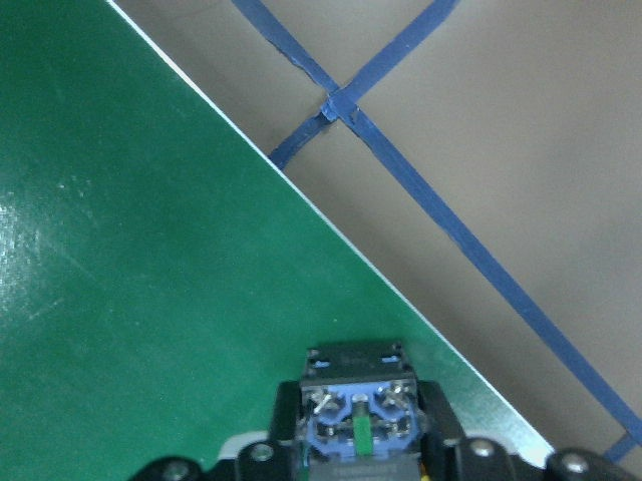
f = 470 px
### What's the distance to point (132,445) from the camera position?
Roughly 6.5 inches from the viewpoint.

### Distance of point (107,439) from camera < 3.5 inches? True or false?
false

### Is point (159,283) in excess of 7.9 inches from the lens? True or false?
false

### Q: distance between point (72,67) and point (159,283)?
They're about 2.9 inches apart.

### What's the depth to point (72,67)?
5.8 inches from the camera.

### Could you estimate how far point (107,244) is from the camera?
Point (107,244) sits about 6.1 inches away.

